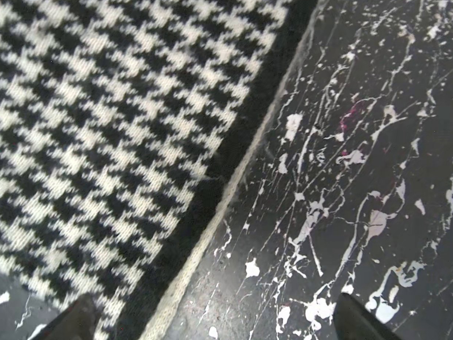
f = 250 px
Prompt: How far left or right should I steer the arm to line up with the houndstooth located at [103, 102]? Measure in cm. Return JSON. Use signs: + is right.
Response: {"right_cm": -7.9}

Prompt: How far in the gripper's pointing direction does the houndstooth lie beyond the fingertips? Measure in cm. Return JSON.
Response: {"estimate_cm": 10.6}

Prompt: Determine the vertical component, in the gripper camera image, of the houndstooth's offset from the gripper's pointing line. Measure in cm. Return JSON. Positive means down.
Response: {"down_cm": -4.8}

